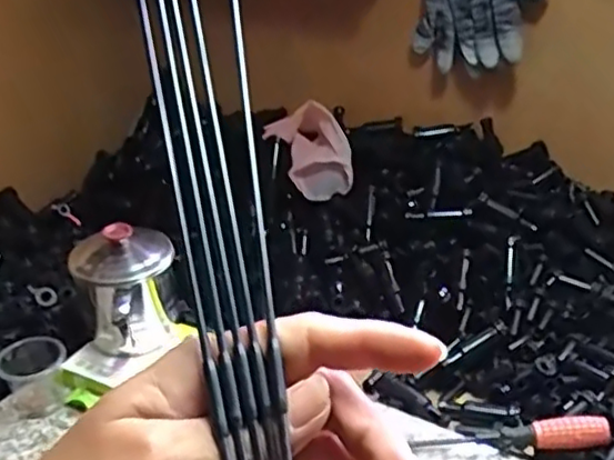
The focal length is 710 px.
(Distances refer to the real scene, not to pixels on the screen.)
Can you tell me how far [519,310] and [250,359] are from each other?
47.6 centimetres

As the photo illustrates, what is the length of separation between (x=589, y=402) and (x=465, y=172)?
11.53 inches

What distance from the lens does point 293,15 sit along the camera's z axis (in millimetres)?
831

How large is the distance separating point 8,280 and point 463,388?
0.453m

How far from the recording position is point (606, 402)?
1.784ft

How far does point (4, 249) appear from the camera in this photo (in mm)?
729

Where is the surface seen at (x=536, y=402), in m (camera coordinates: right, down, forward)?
(0.188, 0.141, 0.573)

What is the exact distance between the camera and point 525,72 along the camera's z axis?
731 mm

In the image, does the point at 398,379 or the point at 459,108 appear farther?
the point at 459,108

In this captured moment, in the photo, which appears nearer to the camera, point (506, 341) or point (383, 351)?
point (383, 351)

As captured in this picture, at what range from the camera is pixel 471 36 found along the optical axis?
2.413ft

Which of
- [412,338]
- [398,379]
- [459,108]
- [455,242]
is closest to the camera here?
[412,338]

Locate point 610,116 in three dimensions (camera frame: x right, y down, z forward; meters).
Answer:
(0.308, -0.115, 0.713)

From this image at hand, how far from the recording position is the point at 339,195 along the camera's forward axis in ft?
2.659

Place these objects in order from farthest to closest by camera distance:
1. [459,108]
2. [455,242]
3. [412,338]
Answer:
[459,108]
[455,242]
[412,338]

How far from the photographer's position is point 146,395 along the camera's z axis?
216 mm

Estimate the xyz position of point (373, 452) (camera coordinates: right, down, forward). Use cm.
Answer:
(2.0, 6.7, 21.3)

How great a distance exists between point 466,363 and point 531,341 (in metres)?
0.064

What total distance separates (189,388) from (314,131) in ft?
2.228

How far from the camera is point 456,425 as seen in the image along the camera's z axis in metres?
0.582

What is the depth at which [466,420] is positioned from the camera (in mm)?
584

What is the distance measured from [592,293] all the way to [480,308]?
102 millimetres
